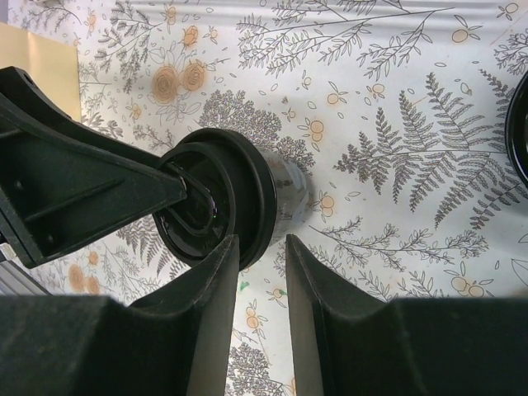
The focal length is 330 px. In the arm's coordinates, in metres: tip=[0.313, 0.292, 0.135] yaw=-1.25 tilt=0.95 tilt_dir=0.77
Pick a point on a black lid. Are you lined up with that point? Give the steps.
Black lid: at (224, 172)
Spot straight below the gripper: (343, 220)
Error right in the image: about -0.027 m
Error up in the image: about 0.033 m
Image right, in the arm's axes = (cos(yaw), sin(yaw)) = (cos(-1.25), sin(-1.25)) = (0.315, -0.949)
Image up, in the arm's axes = (-sin(yaw), cos(yaw)) = (0.949, 0.315)
Move = error right * image right + error up * image up = -0.027 * (0.315, -0.949) + 0.033 * (0.949, 0.315) = (0.023, 0.036) m
Goal = tip + move = (0.313, 0.292) + (0.023, 0.036) = (0.336, 0.328) m
Length of the move = sqrt(0.023^2 + 0.036^2) = 0.043 m
Lined up (within 0.02 m)? 0.043 >= 0.02, so no
